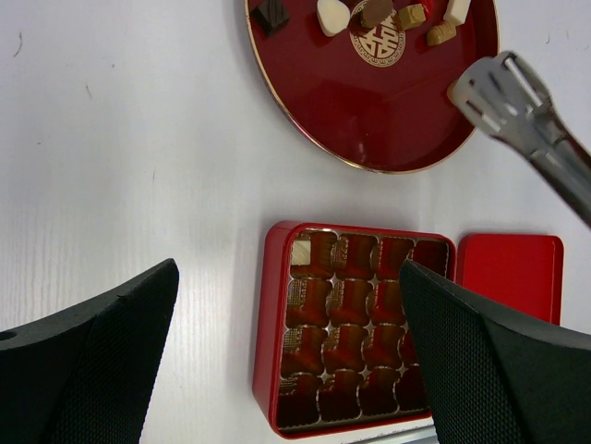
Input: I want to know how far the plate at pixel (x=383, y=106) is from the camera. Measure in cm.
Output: Approx. 38.4 cm.
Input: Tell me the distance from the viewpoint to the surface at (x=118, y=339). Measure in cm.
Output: Approx. 9.7 cm.
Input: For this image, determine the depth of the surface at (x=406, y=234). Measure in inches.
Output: Approx. 13.3 in.
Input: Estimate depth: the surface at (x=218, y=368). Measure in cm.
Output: Approx. 33.1 cm.
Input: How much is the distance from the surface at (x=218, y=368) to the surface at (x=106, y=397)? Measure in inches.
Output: Approx. 10.1 in.
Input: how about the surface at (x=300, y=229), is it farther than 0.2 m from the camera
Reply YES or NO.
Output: YES.
